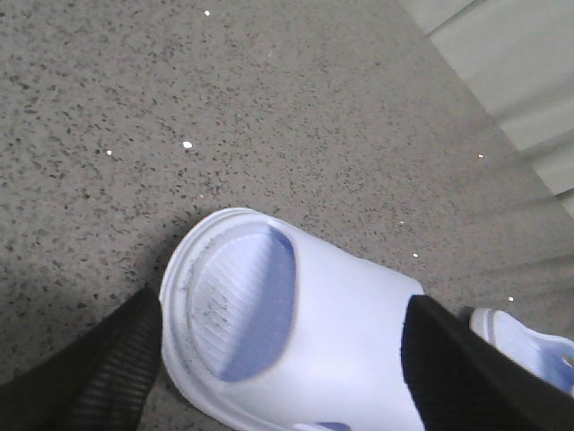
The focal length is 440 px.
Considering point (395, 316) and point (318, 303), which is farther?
point (395, 316)

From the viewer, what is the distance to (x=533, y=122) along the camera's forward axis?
65.4 centimetres

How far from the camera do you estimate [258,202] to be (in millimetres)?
250

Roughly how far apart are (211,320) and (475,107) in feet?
1.785

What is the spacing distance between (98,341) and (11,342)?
87 mm

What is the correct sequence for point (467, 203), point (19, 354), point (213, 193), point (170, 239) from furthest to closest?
point (467, 203), point (213, 193), point (170, 239), point (19, 354)

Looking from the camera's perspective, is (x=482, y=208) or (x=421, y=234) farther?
(x=482, y=208)

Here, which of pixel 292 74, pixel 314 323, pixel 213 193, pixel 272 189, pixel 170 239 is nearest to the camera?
pixel 314 323

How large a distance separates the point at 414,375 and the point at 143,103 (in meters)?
0.174

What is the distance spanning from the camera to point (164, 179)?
0.691 feet

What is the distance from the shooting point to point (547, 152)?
2.275ft

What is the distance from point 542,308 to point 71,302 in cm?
52.6

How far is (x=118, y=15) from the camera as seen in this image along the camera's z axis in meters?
0.225

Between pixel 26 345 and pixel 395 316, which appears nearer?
pixel 26 345

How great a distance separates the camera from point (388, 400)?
0.194m

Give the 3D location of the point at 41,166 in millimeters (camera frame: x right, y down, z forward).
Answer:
(-95, -12, 173)

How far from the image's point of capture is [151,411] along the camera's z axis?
0.172 m

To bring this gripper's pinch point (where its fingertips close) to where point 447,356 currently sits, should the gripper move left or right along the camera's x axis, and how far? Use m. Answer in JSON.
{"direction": "right", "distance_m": 0.033}

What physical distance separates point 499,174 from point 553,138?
17.0cm

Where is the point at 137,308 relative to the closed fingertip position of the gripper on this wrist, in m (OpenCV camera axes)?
(-0.033, -0.009, -0.019)

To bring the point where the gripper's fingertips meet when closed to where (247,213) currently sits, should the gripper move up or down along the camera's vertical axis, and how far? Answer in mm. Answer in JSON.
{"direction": "up", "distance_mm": 26}

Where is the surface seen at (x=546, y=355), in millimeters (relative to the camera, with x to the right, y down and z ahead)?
(240, 146, 414)

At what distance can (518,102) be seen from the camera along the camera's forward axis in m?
0.643

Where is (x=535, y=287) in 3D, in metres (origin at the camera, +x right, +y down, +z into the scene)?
(0.295, 0.107, 0.531)

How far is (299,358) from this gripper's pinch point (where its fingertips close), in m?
0.064

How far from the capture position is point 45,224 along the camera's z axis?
0.167m

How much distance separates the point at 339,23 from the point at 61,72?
270 mm
